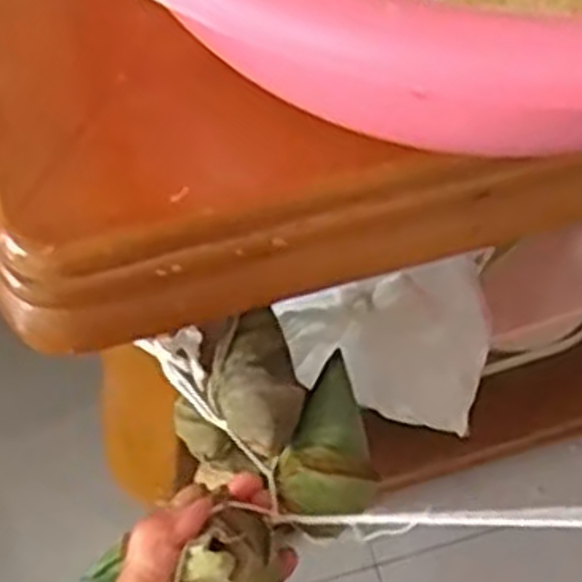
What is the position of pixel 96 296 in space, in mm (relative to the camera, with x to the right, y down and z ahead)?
(-67, 2, 350)

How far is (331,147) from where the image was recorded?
0.342 metres

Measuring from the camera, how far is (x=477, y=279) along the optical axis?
634mm

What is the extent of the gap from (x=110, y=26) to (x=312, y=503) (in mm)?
205

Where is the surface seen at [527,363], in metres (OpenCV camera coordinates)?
(0.165, 0.050, 0.694)

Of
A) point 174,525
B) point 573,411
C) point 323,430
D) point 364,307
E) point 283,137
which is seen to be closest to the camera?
point 283,137

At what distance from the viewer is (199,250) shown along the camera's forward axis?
1.142 ft

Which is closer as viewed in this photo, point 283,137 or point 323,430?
point 283,137

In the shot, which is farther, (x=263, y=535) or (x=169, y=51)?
(x=263, y=535)

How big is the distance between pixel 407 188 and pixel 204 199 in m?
0.070

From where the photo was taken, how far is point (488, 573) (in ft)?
2.209

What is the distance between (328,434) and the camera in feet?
1.426

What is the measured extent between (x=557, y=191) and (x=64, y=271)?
17.8cm

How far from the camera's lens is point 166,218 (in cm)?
34.3

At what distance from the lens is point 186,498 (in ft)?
1.313

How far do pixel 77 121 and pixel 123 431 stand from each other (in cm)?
23.8

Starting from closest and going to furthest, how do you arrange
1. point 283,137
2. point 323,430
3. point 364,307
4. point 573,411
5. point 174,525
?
point 283,137, point 174,525, point 323,430, point 364,307, point 573,411

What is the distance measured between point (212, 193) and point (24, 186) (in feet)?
0.213

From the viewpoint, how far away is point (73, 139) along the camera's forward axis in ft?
1.182

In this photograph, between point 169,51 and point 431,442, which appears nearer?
point 169,51

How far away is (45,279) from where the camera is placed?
34.5 cm

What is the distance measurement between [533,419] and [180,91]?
39.6 centimetres

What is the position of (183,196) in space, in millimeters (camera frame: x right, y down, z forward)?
(-36, -31, 346)
